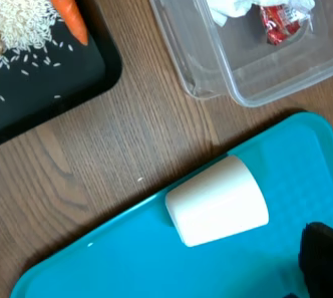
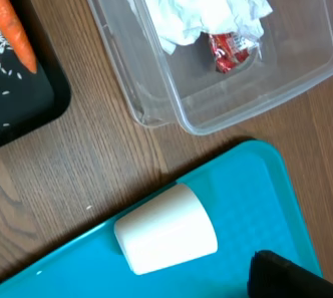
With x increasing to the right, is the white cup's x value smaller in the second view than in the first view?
Yes
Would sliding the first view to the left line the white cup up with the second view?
Yes
